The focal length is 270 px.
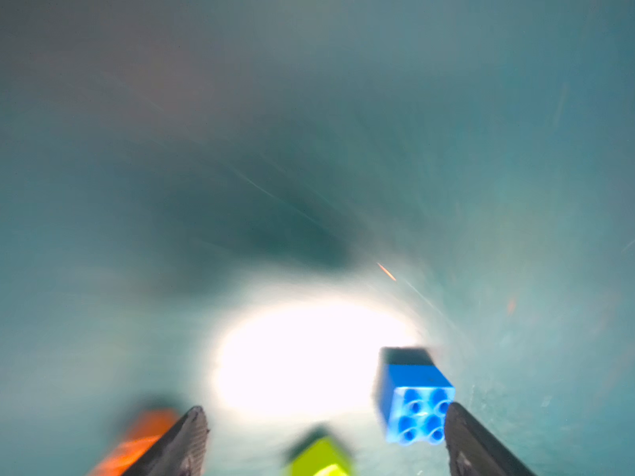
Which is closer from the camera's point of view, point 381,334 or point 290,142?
point 290,142

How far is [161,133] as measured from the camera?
120 mm

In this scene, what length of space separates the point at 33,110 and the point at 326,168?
12.2 centimetres

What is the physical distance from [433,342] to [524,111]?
123 millimetres

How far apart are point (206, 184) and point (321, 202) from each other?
0.05 meters

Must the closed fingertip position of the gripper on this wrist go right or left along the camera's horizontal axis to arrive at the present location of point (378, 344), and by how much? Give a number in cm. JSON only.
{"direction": "right", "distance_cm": 3.2}

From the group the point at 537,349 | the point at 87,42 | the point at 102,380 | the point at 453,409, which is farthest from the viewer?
the point at 537,349

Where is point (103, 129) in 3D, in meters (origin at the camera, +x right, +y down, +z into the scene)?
(-0.090, -0.043, 0.118)

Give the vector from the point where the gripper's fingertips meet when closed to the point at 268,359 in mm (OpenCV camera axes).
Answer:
(-29, 8, 51)

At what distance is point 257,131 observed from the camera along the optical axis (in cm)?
12.3

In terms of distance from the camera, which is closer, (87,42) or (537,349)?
(87,42)

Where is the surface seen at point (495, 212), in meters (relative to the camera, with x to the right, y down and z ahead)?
(0.095, -0.012, 0.140)

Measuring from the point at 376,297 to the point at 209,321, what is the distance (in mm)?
88

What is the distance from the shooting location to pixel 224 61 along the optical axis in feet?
0.38

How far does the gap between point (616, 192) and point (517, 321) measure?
0.279 feet

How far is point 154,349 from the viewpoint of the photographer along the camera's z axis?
0.451 feet

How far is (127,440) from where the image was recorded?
0.14 m

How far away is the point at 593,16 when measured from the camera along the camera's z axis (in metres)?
0.13

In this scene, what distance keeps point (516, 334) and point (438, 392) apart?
63 mm

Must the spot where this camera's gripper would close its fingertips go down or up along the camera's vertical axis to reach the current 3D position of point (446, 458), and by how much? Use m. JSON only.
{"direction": "down", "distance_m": 0.084}

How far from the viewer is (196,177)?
12.4 centimetres

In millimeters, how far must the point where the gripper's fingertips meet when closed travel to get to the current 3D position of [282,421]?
78

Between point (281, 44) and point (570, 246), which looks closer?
point (281, 44)

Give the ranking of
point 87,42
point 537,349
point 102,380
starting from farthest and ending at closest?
1. point 537,349
2. point 102,380
3. point 87,42

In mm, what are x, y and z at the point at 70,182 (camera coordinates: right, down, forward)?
(-107, -23, 120)

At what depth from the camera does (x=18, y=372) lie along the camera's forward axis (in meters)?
0.13

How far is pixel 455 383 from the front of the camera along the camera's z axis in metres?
0.16
